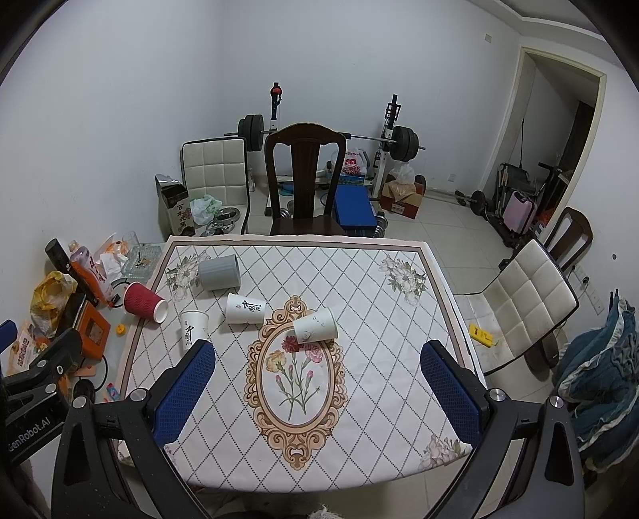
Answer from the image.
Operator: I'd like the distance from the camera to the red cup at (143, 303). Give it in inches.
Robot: I'd say 20.0 in.
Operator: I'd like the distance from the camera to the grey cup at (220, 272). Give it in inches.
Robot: I'd say 23.4 in.
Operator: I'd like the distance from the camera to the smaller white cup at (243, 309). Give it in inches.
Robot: I'd say 21.3 in.
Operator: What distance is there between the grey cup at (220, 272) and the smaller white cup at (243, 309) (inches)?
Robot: My estimate is 4.9 in.
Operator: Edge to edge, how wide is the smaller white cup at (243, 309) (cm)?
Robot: It's about 6.2 cm across.
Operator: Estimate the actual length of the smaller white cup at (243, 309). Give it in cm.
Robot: Best guess, 9.1 cm.
